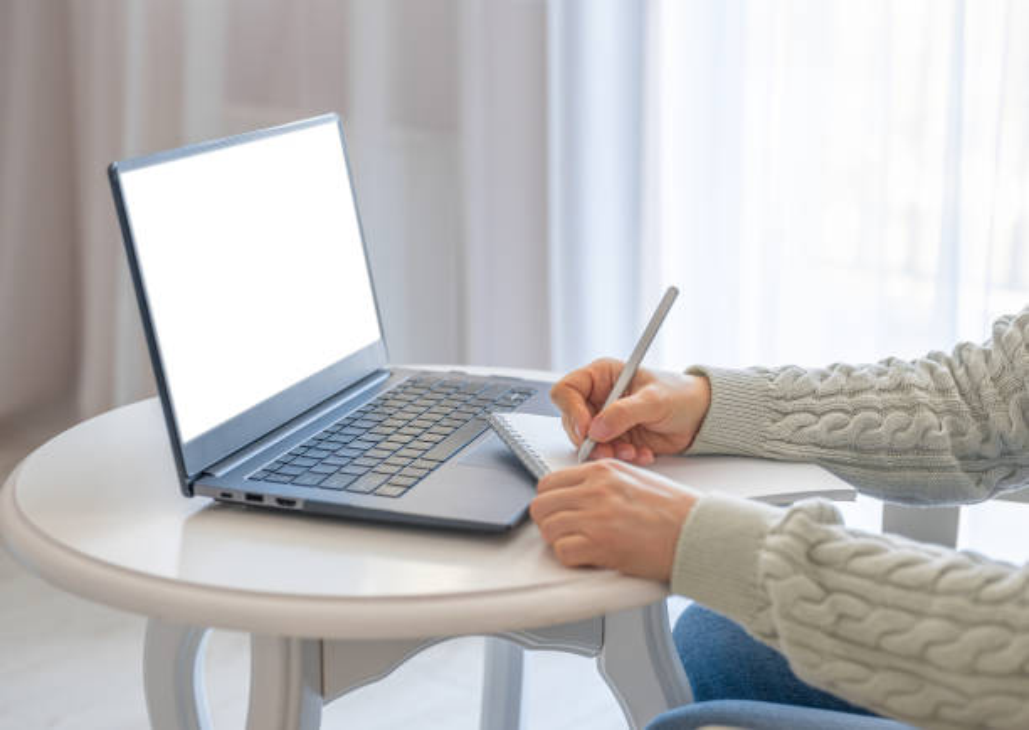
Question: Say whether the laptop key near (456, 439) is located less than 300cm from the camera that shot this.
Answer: yes

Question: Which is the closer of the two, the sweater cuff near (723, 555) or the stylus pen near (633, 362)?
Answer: That's the sweater cuff.

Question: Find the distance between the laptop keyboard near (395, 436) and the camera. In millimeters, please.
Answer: It's 1375mm away.

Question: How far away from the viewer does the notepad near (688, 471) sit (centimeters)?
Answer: The notepad near (688, 471) sits about 135.4cm away.

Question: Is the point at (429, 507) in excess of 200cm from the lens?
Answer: no

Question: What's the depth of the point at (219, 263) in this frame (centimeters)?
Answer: 132.6cm or so.

